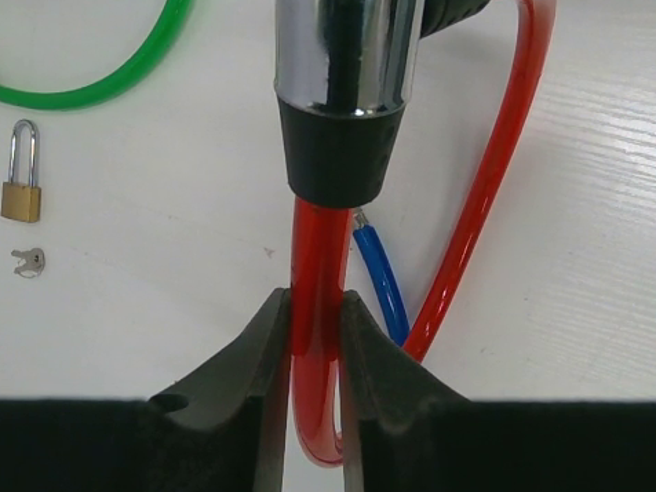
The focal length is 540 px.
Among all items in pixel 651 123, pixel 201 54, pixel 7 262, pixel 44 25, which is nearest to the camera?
pixel 651 123

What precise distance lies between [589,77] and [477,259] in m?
0.102

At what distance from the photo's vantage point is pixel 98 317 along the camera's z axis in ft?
1.259

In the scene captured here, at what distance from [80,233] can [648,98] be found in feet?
1.166

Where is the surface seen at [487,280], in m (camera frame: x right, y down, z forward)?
(0.083, 0.018, 0.278)

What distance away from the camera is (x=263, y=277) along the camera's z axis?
32.8 centimetres

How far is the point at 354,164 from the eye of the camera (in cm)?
9.6

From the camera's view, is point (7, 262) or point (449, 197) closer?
point (449, 197)

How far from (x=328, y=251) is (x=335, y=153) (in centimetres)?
2.6

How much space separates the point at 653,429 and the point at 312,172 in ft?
0.241

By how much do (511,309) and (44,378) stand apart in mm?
350

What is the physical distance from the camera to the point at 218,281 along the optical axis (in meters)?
0.341

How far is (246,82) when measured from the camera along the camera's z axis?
1.030ft

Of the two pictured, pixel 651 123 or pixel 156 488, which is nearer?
pixel 156 488

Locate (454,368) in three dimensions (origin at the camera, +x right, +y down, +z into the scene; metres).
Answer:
(0.068, 0.066, 0.292)

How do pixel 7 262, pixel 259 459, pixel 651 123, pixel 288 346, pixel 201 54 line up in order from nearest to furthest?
pixel 259 459 < pixel 288 346 < pixel 651 123 < pixel 201 54 < pixel 7 262

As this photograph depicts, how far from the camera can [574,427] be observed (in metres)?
0.034

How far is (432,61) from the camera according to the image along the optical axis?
0.894 ft

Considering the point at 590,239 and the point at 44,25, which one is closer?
the point at 590,239

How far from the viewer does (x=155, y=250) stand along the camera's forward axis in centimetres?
35.7

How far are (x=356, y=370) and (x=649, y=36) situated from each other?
23.2cm

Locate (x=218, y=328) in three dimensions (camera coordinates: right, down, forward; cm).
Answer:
(-7.0, 5.3, 34.6)

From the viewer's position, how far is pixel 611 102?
9.65 inches
